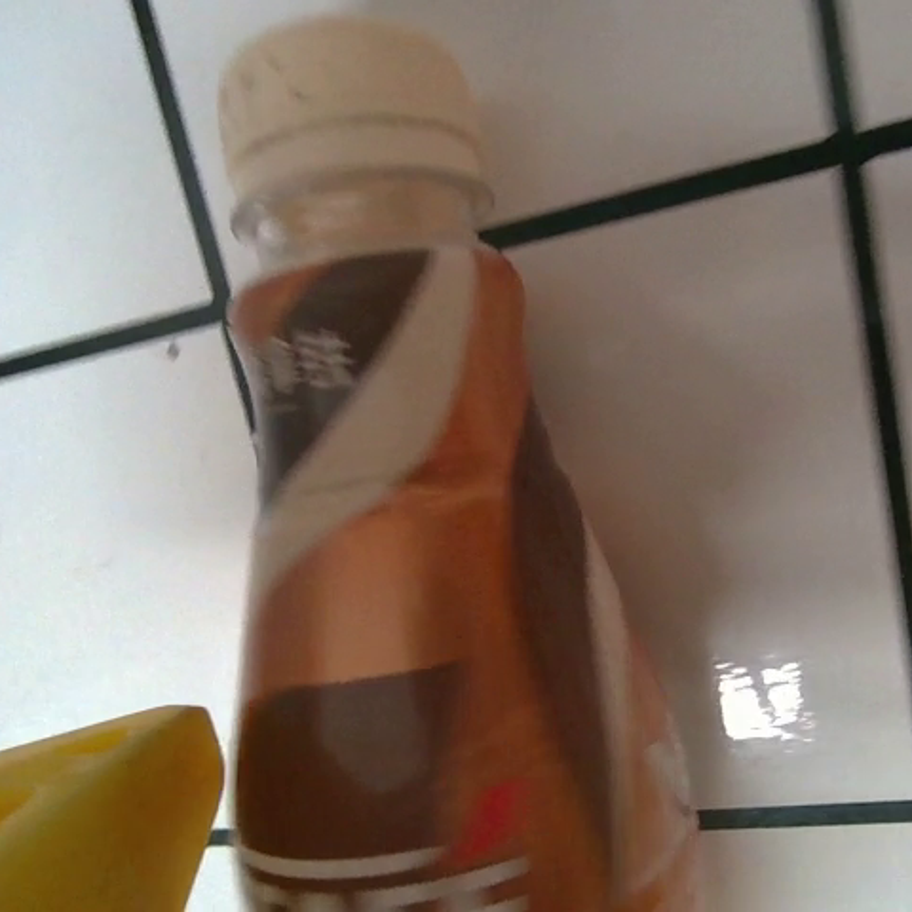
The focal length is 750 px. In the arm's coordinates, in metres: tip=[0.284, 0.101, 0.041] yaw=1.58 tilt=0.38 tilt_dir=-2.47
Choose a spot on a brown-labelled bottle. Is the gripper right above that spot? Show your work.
Brown-labelled bottle: pixel (420, 627)
Where the gripper would land: (569, 740)
Offset right in the image ≈ -0.013 m
Offset up in the image ≈ 0.019 m
Image right, in the arm's axes = (cos(yaw), sin(yaw)) = (cos(1.58), sin(1.58)) = (-0.009, 1.000)
Image up, in the arm's axes = (-sin(yaw), cos(yaw)) = (-1.000, -0.009)
Move = offset right × image right + offset up × image up = -0.013 × (-0.009, 1.000) + 0.019 × (-1.000, -0.009) = (-0.019, -0.013) m
Goal = tip + move = (0.284, 0.101) + (-0.019, -0.013) = (0.265, 0.088) m
Length of the move = √((-0.019)² + (-0.013)²) = 0.023 m
Lined up (within 0.02 m)? 0.023 ≥ 0.02, so no
